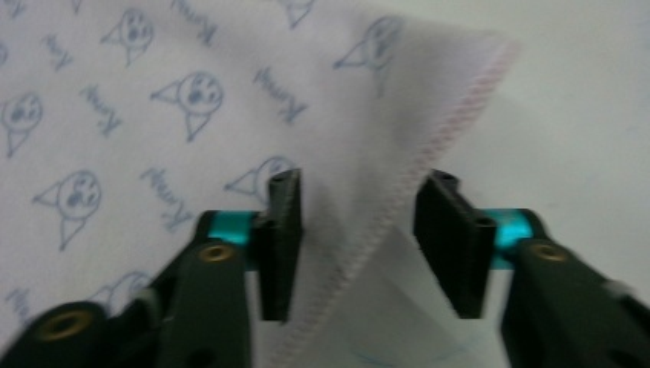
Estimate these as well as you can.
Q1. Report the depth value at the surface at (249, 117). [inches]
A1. 4.5 in

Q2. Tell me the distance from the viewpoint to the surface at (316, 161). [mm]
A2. 101 mm

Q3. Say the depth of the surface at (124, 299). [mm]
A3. 94 mm

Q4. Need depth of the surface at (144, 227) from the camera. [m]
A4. 0.103 m

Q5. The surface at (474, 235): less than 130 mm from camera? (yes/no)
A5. yes

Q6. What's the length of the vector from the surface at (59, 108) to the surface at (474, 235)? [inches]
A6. 6.7 in

